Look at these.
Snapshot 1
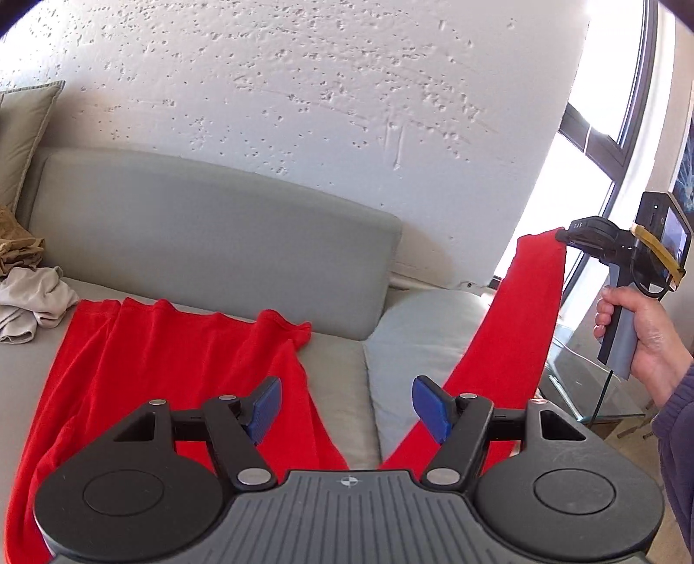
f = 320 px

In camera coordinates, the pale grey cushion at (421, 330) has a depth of 59.0 cm.
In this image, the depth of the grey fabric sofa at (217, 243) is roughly 54.7 cm.
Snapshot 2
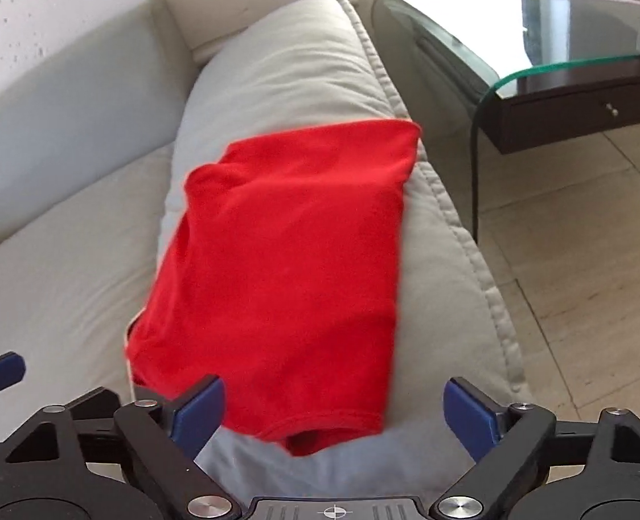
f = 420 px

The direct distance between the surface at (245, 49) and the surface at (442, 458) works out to 55.5 cm.
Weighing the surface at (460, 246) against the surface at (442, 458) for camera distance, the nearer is the surface at (442, 458).
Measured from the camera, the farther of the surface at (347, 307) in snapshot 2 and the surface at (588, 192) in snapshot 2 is the surface at (588, 192) in snapshot 2.
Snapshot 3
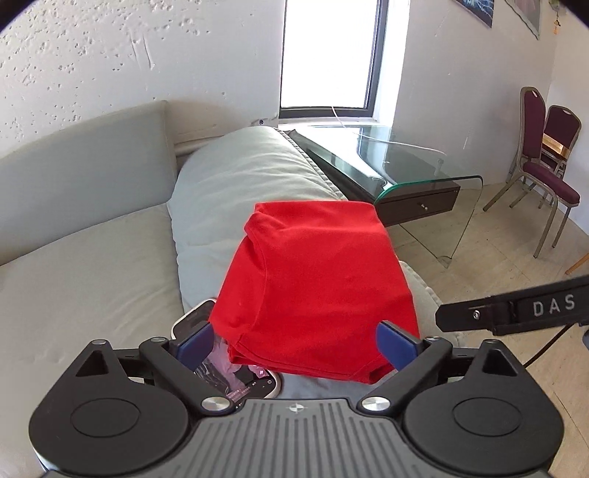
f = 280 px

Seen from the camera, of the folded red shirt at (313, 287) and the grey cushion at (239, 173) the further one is the grey cushion.
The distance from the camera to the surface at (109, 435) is 4.0 cm.
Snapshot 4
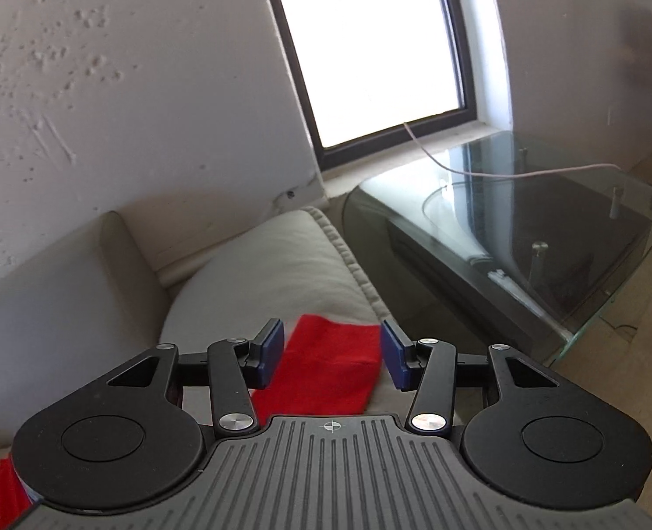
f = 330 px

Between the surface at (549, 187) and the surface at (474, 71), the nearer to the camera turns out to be the surface at (549, 187).
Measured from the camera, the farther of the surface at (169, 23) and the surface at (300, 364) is the surface at (169, 23).
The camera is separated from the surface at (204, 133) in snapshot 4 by 45.8 cm.
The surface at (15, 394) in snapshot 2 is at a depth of 38.4 cm.
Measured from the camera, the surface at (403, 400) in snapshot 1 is 46.2 cm away.
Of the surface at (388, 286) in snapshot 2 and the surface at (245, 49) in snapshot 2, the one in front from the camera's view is the surface at (388, 286) in snapshot 2.
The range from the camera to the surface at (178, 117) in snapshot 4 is 43.2 cm.
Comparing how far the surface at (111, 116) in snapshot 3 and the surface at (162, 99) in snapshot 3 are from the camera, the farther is the surface at (162, 99) in snapshot 3.
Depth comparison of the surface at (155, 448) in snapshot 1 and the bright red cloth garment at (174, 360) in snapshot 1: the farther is the bright red cloth garment at (174, 360) in snapshot 1.
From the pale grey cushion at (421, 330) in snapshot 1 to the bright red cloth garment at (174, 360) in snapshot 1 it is 42.8 cm.
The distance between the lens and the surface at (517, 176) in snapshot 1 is 68.6 cm.
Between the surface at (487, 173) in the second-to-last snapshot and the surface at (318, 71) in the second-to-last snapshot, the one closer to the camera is the surface at (318, 71) in the second-to-last snapshot.
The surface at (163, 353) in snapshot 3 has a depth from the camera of 8.1 cm.
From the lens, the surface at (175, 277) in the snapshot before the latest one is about 41.8 cm away.
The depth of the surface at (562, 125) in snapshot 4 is 62.2 cm.
